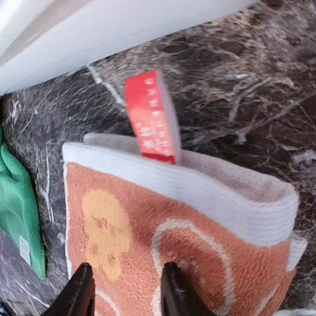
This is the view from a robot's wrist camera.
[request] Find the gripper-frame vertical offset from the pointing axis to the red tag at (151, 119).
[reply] 6.5 centimetres up
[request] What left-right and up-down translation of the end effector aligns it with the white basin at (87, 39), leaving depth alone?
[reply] 1.6 centimetres to the left and 9.5 centimetres up
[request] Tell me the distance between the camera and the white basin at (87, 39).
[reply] ~8.1 centimetres
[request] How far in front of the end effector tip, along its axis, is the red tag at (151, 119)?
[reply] ~1.9 centimetres
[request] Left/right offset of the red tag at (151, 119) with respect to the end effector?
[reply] 0.9 centimetres to the right
